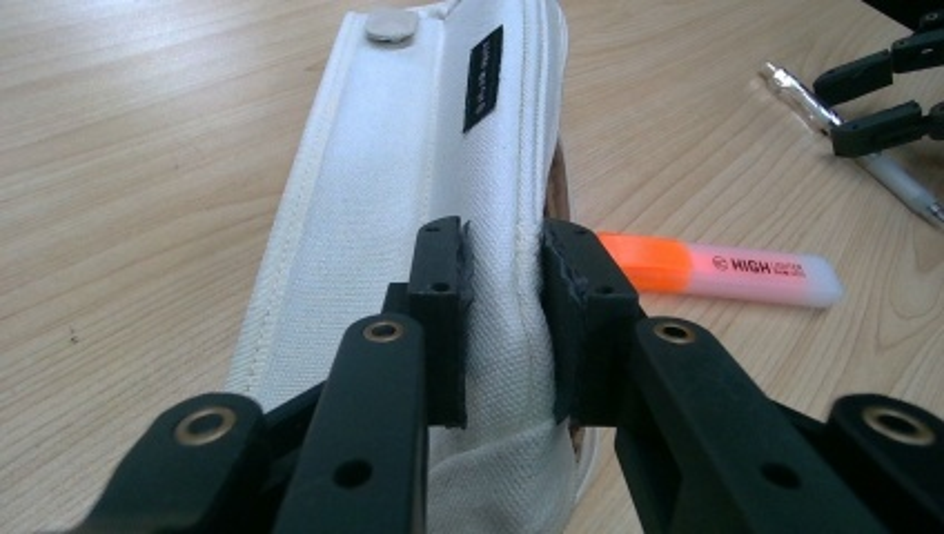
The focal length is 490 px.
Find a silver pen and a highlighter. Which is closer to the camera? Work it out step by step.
Silver pen: at (820, 116), depth: about 30.7 cm
Highlighter: at (666, 265), depth: about 20.8 cm
Depths: 20.8 < 30.7
Closer: highlighter
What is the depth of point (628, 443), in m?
0.078
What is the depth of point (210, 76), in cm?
23.2
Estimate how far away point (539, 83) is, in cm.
14.4
